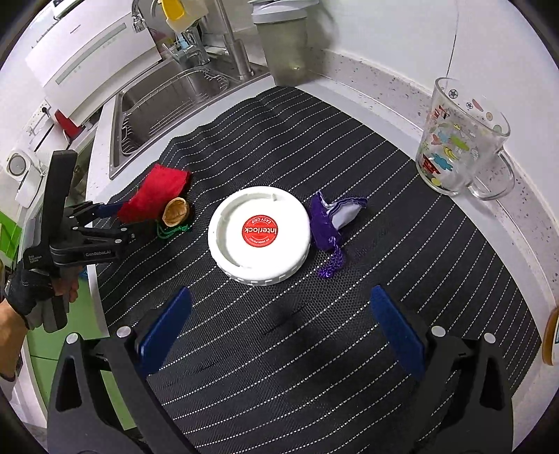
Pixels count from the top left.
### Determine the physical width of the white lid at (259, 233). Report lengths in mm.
Just about 92 mm.

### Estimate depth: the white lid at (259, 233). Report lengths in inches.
The camera is 7.7 in from the white lid at (259, 233).

